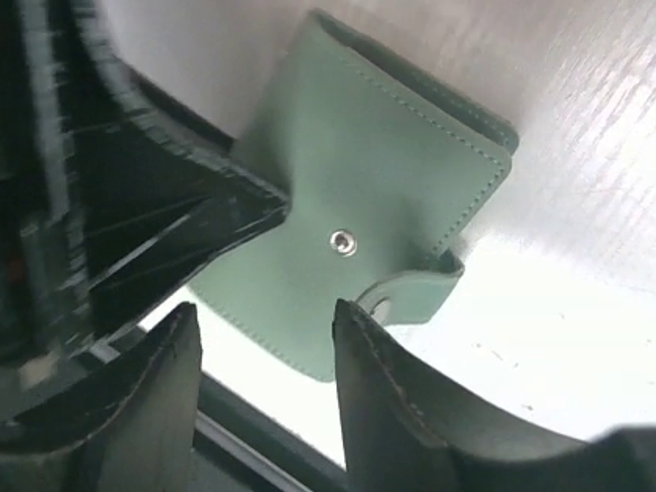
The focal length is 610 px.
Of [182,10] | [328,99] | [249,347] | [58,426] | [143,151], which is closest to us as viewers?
[58,426]

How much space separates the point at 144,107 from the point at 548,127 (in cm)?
12.4

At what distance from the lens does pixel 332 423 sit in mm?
247

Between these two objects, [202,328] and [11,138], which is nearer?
[11,138]

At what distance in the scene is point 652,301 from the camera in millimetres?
199

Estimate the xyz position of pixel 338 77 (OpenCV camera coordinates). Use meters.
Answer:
(0.003, -0.050, 0.182)

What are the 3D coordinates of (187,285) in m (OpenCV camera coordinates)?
(-0.052, 0.014, 0.222)

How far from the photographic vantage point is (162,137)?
13.5cm

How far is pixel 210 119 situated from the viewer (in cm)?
21.7

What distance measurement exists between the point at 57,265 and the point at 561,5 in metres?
0.153

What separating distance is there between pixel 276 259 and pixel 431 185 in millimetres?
58

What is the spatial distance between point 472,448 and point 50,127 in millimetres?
83

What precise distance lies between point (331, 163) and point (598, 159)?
0.262 ft

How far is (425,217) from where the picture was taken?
18.9 cm

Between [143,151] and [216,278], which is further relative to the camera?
[216,278]

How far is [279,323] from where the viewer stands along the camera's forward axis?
0.217 meters

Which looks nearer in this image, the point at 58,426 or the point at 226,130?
the point at 58,426

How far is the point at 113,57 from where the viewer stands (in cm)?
10.8

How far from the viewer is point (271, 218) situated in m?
0.192

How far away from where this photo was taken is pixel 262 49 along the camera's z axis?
20.4 centimetres

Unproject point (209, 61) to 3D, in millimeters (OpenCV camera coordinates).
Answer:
(-42, -65, 210)

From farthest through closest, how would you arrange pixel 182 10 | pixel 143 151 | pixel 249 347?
pixel 249 347
pixel 182 10
pixel 143 151

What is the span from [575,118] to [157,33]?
14.1cm
